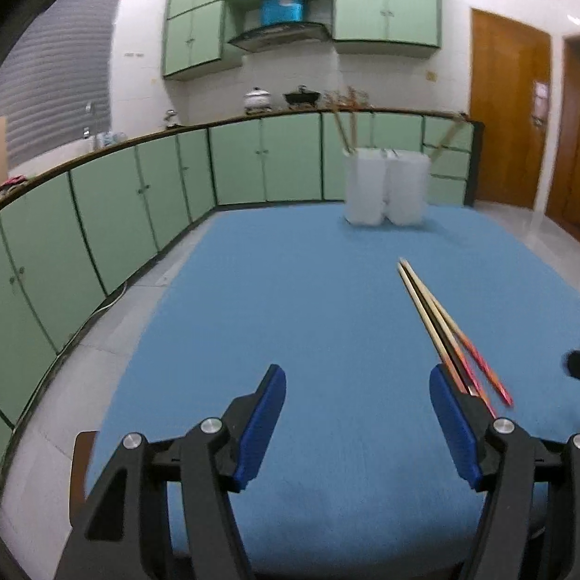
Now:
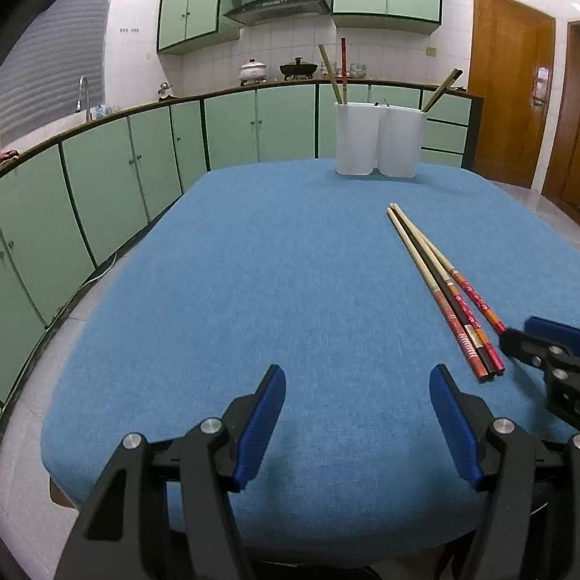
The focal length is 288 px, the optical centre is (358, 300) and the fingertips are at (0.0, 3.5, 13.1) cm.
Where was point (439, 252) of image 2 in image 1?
[446, 313]
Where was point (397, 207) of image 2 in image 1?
[407, 264]
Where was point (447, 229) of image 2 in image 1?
[454, 285]
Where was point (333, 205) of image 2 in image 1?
[344, 258]
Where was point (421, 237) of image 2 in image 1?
[429, 297]
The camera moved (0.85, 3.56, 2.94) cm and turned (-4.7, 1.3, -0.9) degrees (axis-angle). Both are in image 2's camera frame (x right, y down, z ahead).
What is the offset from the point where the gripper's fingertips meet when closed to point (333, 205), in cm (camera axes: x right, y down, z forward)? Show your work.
In image 1: (344, 258)
Lens distortion: too large to triangulate
Depth by eye: about 34.5 cm
Right of the camera: about -3.0 cm
Down from the camera: about -11.8 cm
Offset = (right, down, depth) - fingertips = (-3.0, -11.8, 34.5) - (0.0, 3.5, 13.1) = (-3.0, -15.3, 21.4) cm
Between the fingers? no
